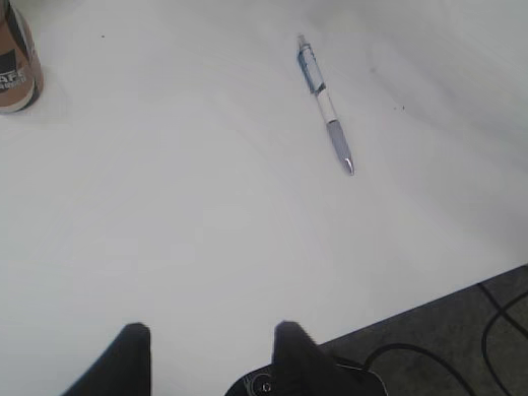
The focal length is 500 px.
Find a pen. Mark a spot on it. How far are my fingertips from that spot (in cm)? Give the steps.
Where the fingertips would meet: at (213, 358), depth ~ 12.0 cm
Pen: at (325, 102), depth ~ 47.8 cm
Ahead = object depth - fingertip depth = 47.8 - 12.0 = 35.8 cm
Right of the fingertips ~ 11.4 cm
Down from the fingertips ~ -15.1 cm
Distance = sqrt(ahead**2 + right**2 + down**2) = sqrt(35.8**2 + 11.4**2 + (-15.1)**2) = 40.5 cm
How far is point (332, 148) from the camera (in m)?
0.47
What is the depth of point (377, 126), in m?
0.49
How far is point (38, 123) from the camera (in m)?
0.43
